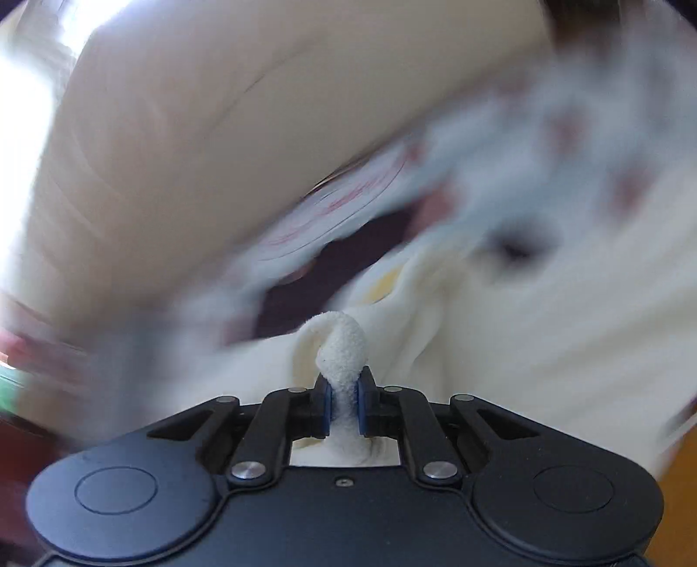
**Question:** Can the camera see the cream fleece right now?
**Answer:** Yep

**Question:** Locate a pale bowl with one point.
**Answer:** Can't see any pale bowl

**Question:** camera-to-spot at <538, 203> minus camera-to-spot at <425, 467>?
**Answer:** 21.5 cm

**Question:** Which has the larger distance to the camera, the spot at <500, 489> or the spot at <78, 184>?
**Answer:** The spot at <78, 184>

